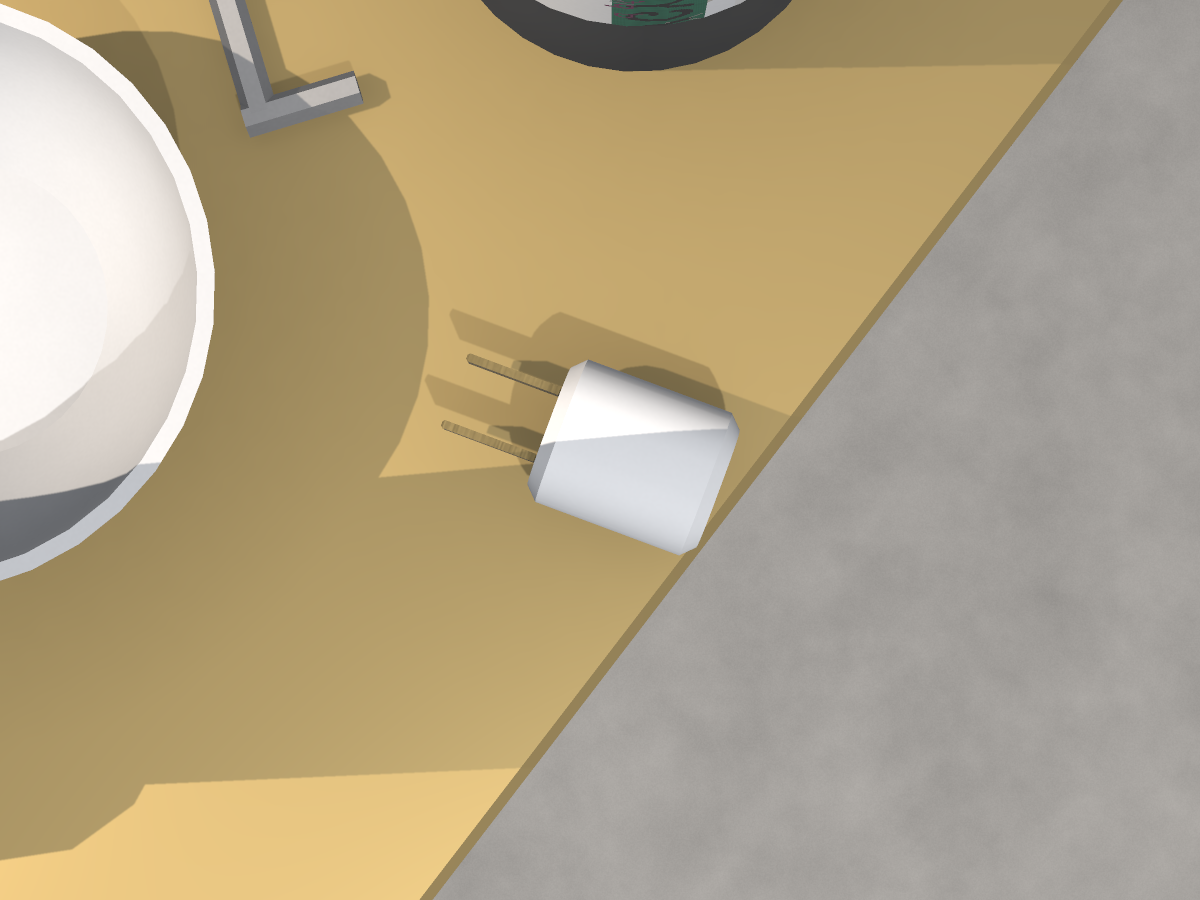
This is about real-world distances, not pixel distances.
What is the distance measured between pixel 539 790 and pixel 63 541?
832 mm

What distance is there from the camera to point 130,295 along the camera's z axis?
0.45 metres

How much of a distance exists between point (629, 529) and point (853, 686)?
0.81 metres

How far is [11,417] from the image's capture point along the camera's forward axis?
452 millimetres

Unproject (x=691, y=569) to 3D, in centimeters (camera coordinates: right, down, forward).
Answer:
(4.6, 6.0, 123.9)

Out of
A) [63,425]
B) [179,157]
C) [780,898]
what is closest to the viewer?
[179,157]

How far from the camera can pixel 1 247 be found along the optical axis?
1.485ft

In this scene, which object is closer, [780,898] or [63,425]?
[63,425]

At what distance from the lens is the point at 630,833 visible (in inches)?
48.58

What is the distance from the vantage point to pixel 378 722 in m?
0.45

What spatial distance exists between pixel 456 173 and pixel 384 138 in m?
0.01

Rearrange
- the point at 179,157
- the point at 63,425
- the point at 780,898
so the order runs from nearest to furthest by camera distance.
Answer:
1. the point at 179,157
2. the point at 63,425
3. the point at 780,898

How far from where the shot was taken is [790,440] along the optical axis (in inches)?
48.90

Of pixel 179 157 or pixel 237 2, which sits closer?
pixel 179 157

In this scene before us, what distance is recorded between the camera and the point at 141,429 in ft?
1.43

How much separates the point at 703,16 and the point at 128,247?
113mm

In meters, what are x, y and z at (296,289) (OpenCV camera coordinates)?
(-0.056, -0.030, 0.457)

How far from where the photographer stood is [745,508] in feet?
4.07

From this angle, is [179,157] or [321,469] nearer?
[179,157]

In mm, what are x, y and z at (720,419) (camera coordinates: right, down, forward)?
(21, -5, 438)

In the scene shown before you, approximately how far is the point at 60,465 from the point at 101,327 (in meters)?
0.03

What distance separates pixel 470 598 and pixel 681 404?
54 millimetres

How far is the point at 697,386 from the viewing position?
17.95 inches
